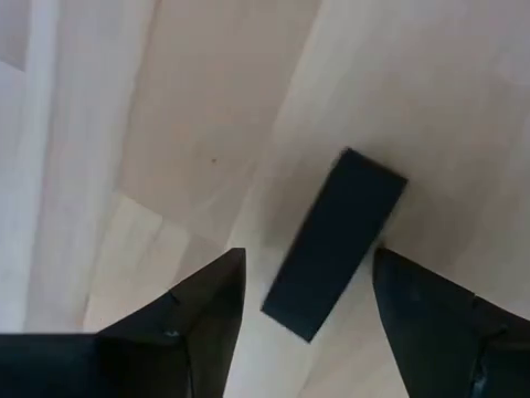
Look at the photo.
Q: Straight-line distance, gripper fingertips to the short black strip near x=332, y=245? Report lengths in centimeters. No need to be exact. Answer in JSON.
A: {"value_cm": 1}
